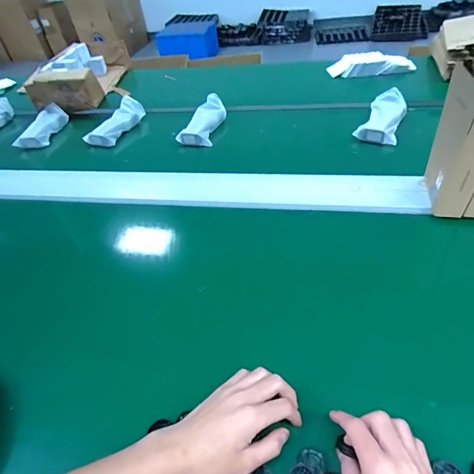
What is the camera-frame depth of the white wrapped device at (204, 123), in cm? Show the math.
Edges: (217, 95), (180, 144)
Actual size across the line of sight ≈ 17.3 cm
Size in the image = √((217 - 180)² + (144 - 95)²) = 61 px
Focal length ≈ 340 px
Depth = focal length × actual size / size in the image = 340 × 17.3 / 61 = 96.4 cm
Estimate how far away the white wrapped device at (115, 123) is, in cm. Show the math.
Edges: (93, 146), (138, 101)
Actual size across the line of sight ≈ 18.6 cm
Size in the image = √((138 - 93)² + (146 - 101)²) = 64 px
Depth = focal length × actual size / size in the image = 340 × 18.6 / 64 = 98.8 cm
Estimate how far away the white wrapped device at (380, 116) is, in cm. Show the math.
Edges: (395, 87), (377, 144)
Actual size across the line of sight ≈ 15.2 cm
Size in the image = √((395 - 377)² + (144 - 87)²) = 60 px
Depth = focal length × actual size / size in the image = 340 × 15.2 / 60 = 86.1 cm
